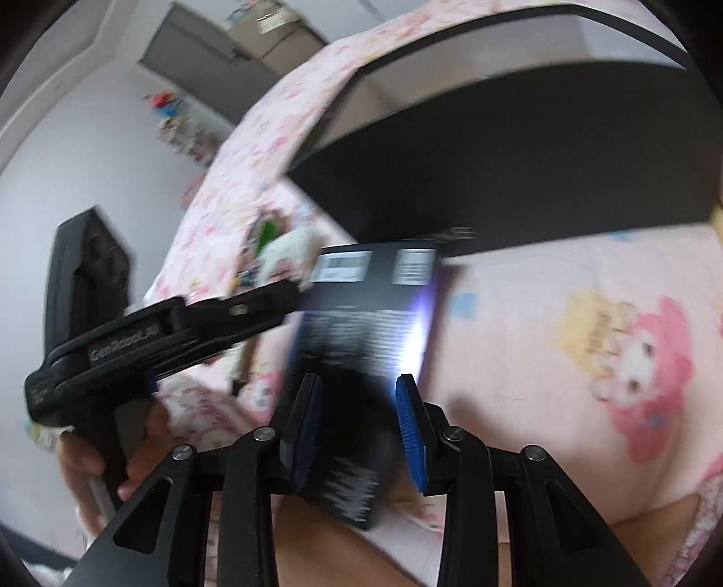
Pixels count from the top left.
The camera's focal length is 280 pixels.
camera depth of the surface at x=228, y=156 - 88.3 cm
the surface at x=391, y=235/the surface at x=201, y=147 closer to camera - the surface at x=391, y=235
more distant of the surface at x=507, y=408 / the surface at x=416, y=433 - the surface at x=507, y=408
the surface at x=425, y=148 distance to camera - 12.0 cm
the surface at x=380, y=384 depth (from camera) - 15.0 cm
